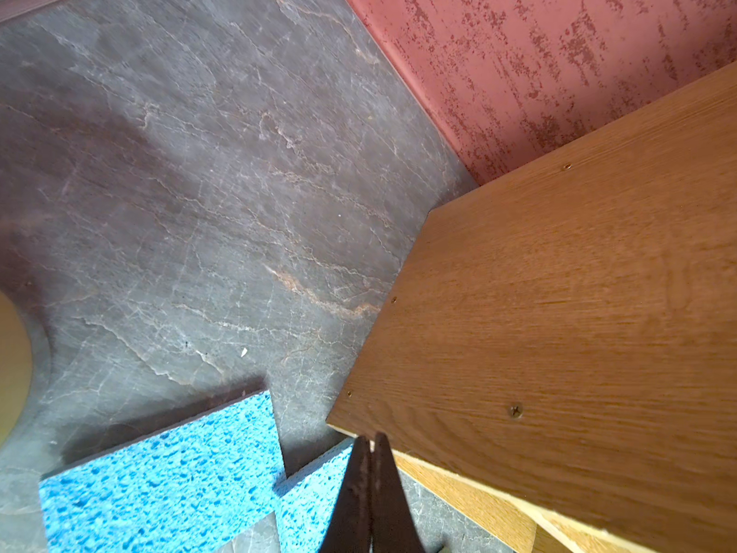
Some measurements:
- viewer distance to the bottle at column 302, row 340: not in view
- estimated 3D distance, the blue sponges at column 161, row 489 to point column 477, row 203: 32.8 centimeters
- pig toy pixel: not visible
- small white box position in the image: can't see any small white box
